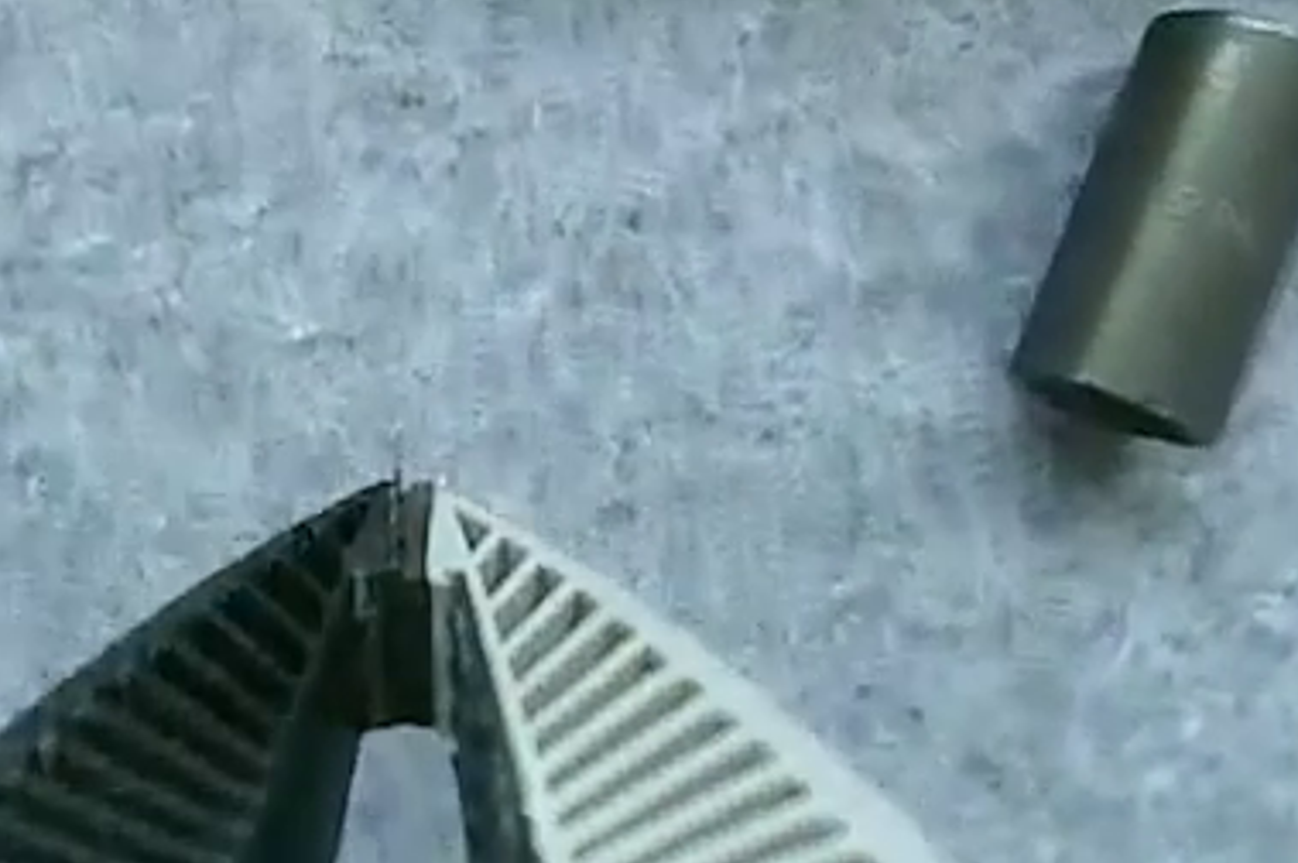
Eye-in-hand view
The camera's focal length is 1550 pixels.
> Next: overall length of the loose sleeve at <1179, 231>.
~3.3cm
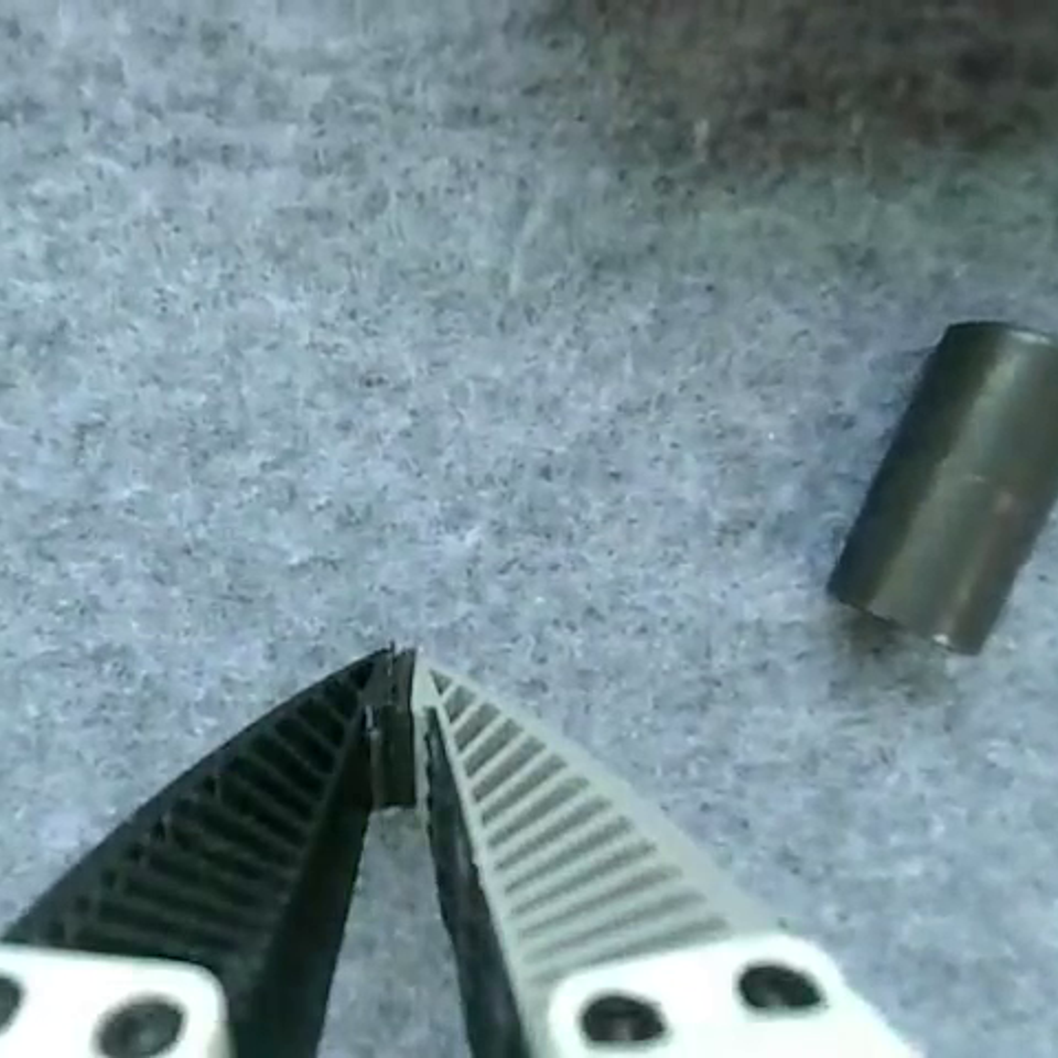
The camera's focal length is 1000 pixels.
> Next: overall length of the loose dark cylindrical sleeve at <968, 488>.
~3.2cm
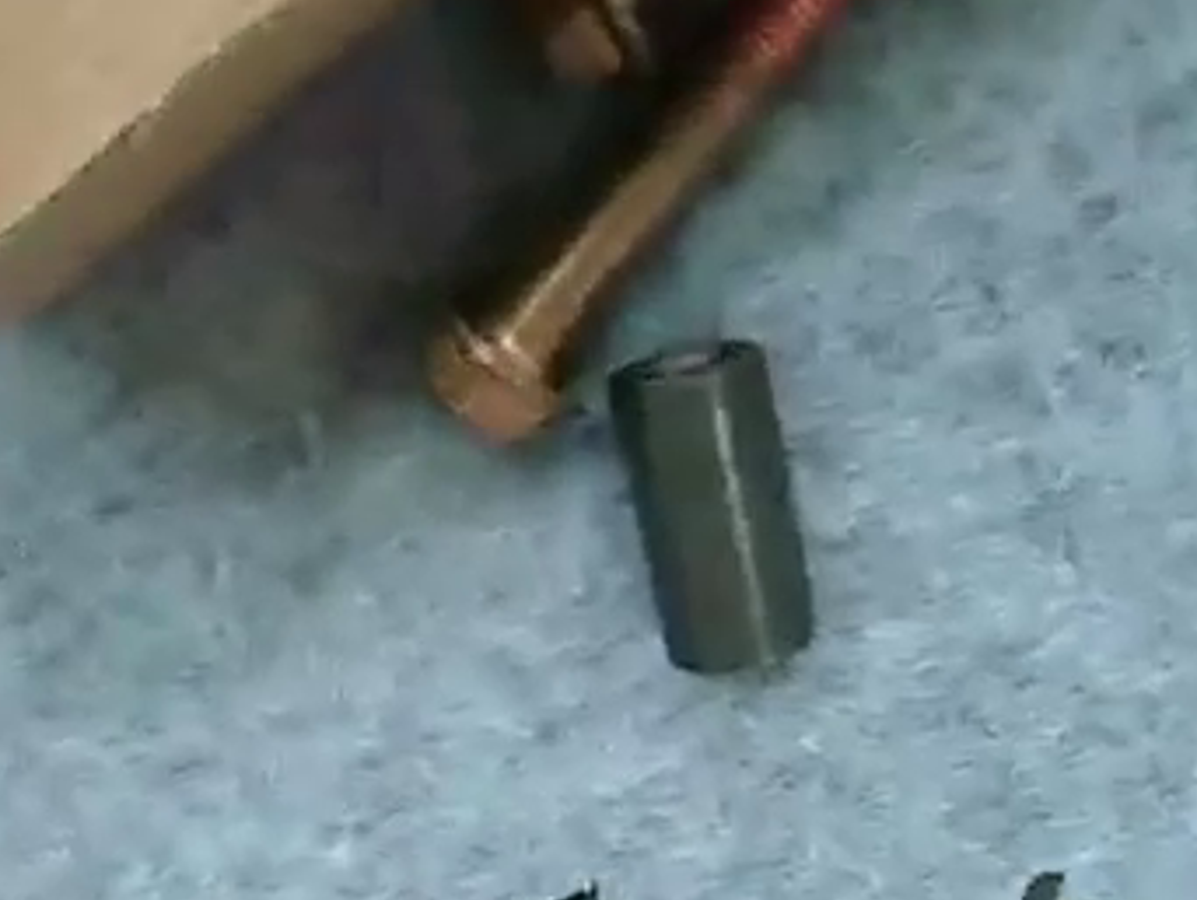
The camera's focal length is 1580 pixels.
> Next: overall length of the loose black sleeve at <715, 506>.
~3.5cm
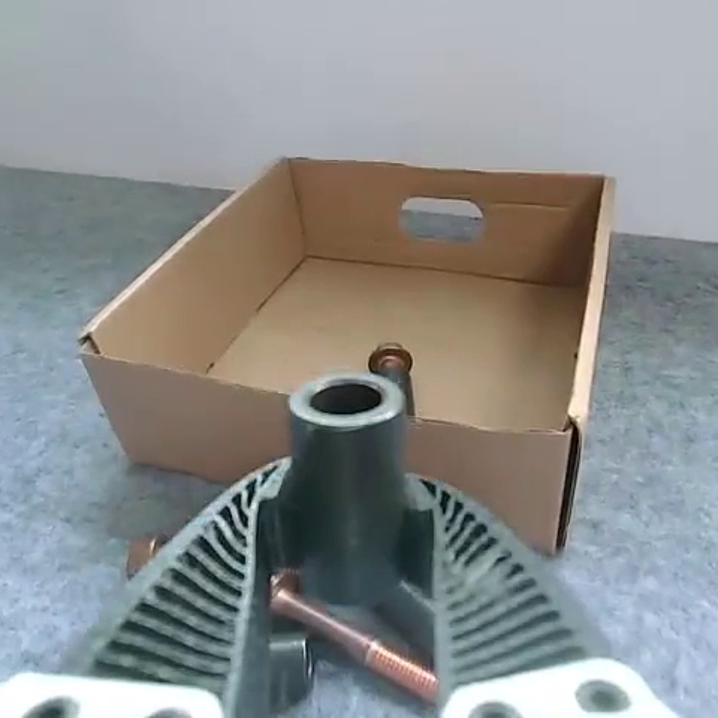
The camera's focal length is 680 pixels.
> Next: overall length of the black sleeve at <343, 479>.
~3.8cm
